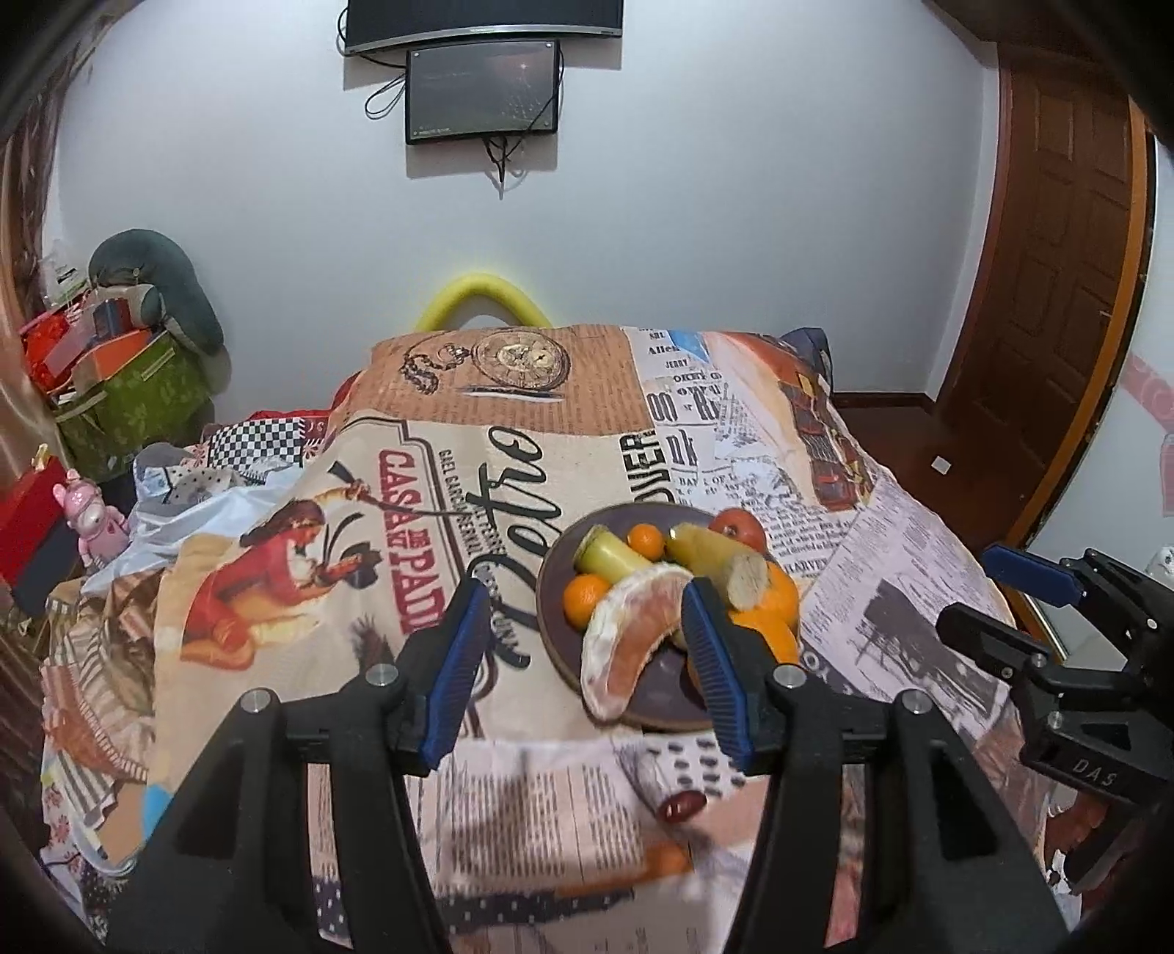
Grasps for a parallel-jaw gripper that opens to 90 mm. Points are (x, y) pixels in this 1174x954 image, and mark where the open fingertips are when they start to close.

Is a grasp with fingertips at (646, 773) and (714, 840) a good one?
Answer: Yes

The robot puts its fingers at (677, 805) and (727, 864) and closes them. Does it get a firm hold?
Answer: No

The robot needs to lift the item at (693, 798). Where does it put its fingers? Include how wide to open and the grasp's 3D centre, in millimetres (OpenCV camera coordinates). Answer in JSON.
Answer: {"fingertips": [[656, 784], [704, 831]], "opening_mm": 43, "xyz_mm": [52, 192, 202]}

